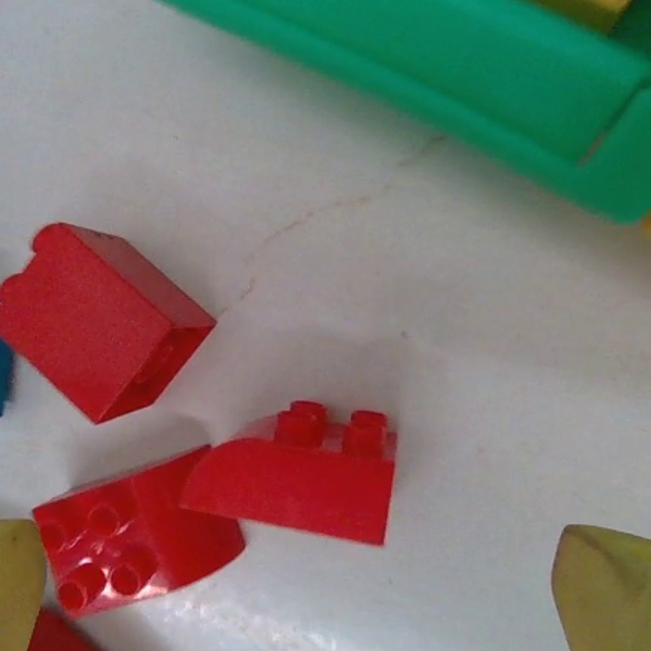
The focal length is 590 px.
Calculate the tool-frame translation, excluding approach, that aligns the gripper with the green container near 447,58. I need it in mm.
It's 28 mm to the right and 70 mm up in the gripper's frame.
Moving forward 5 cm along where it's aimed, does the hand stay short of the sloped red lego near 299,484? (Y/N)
N
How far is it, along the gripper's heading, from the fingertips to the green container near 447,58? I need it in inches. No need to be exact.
2 in forward.
